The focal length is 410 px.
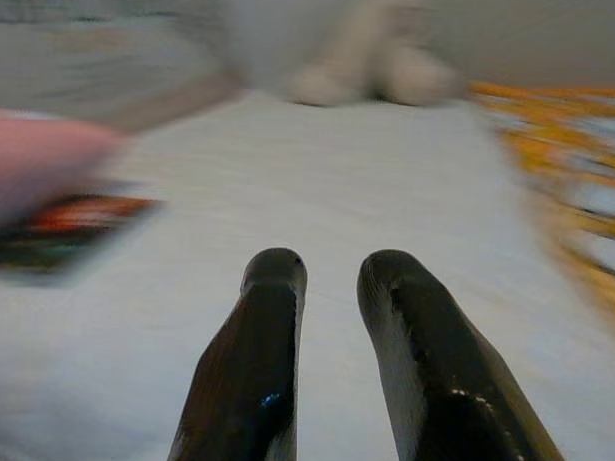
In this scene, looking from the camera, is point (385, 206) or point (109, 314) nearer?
point (109, 314)

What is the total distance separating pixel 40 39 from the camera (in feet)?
2.68

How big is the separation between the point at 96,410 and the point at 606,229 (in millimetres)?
540

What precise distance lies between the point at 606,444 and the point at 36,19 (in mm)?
1061

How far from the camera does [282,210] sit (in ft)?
1.82

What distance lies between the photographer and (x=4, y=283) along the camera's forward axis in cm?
40.3

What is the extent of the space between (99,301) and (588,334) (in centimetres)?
41.8

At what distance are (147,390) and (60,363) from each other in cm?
8.3

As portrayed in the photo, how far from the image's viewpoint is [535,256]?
1.411 feet

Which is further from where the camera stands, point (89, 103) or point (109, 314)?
point (89, 103)

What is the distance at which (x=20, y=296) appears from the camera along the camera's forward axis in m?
0.39

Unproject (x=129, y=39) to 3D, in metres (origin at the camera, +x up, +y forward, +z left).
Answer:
(0.457, 0.978, 0.426)

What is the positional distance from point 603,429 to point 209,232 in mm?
405

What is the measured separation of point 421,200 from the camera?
0.57m

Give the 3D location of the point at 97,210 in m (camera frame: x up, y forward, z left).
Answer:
(0.026, 0.541, 0.278)

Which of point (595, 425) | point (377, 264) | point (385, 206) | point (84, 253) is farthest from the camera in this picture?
point (385, 206)

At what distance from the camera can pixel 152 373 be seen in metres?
0.32

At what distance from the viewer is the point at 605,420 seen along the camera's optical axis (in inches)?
10.42

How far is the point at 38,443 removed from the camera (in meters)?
0.30

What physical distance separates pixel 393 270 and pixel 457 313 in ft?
0.06

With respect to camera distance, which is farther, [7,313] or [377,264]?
[7,313]

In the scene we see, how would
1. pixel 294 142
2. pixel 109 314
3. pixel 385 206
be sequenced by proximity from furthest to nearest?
pixel 294 142 > pixel 385 206 > pixel 109 314

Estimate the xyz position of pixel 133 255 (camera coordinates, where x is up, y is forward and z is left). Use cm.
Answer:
(-2.8, 45.0, 19.1)
